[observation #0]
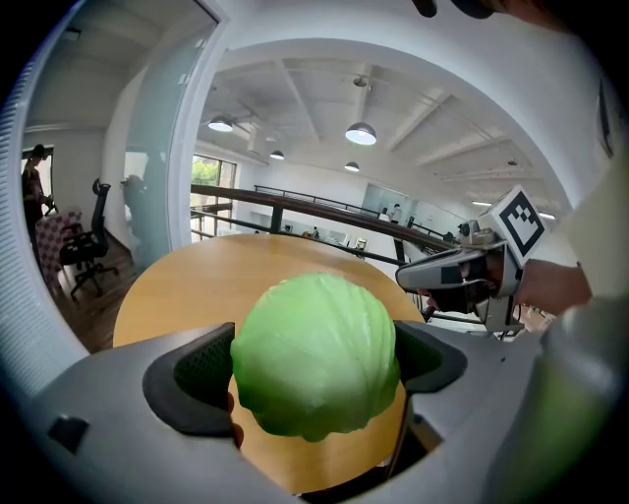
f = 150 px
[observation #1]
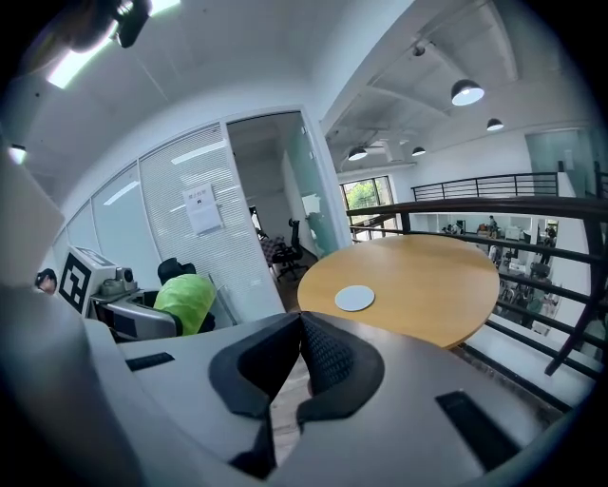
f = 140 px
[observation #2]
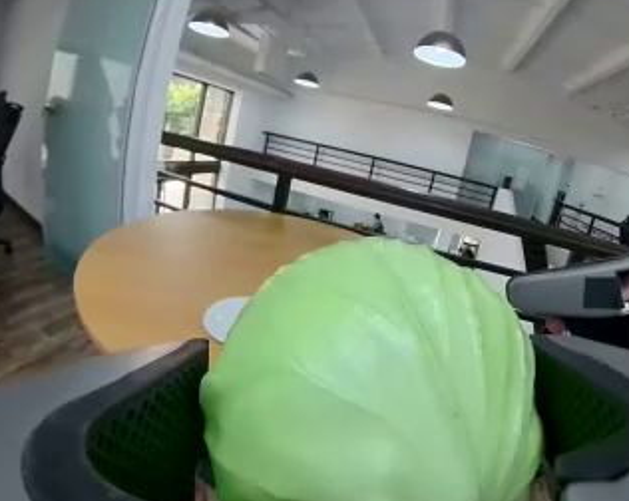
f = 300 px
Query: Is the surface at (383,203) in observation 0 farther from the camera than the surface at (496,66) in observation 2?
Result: yes
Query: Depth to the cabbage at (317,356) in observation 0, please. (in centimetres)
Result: 6
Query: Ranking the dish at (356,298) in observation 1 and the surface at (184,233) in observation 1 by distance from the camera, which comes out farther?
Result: surface at (184,233) in observation 1
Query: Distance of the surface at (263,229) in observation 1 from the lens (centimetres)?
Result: 435
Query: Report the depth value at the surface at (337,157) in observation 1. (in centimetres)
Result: 449
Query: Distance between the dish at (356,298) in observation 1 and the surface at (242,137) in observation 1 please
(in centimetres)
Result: 401
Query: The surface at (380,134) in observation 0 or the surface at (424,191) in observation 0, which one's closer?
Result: surface at (380,134) in observation 0
